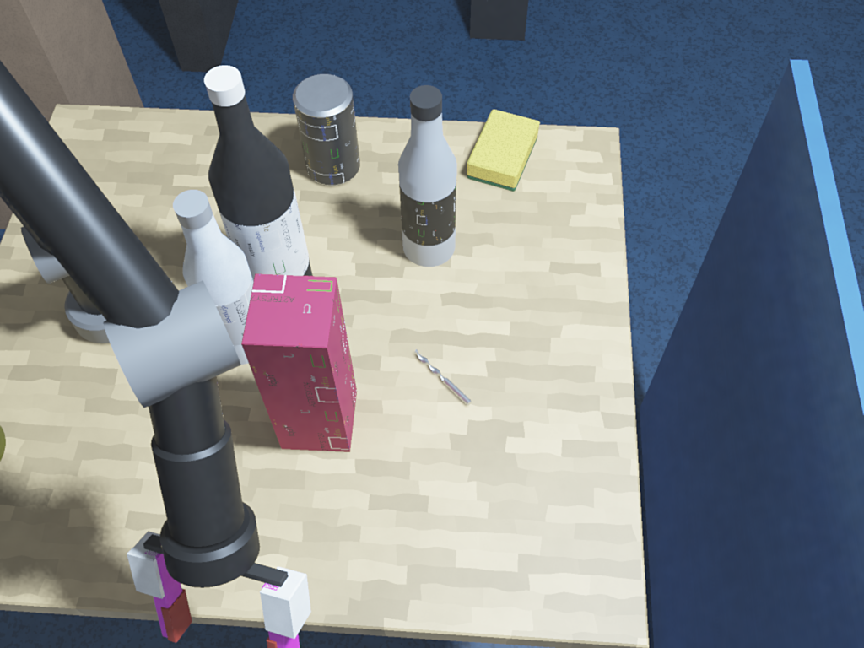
Determine whether the bottle near (253, 185) is positioned farther from the camera than the can near (327, 128).
Answer: No.
Camera-wise, the surface at (488, 413) or the surface at (738, 283), which is closer?
Answer: The surface at (488, 413).
Q: distance between the surface at (306, 202) and the can near (327, 128), in cm?
Answer: 10.8 centimeters.
Guess how far the surface at (306, 202) is from the lens. (Unit: cm)
Answer: 105.1 centimeters.
How much distance separates the camera from the surface at (210, 282), in cm?
Answer: 81.1 centimeters.
what's the real distance the surface at (753, 293) to the bottle near (253, 185)
(Unit: cm)
Answer: 64.5 centimeters.
What's the depth to the surface at (165, 618), in cm?
Answer: 68.5 centimeters.
Identify whichever of the surface at (305, 504) and the surface at (753, 293) lies farther from the camera.
Answer: The surface at (753, 293).
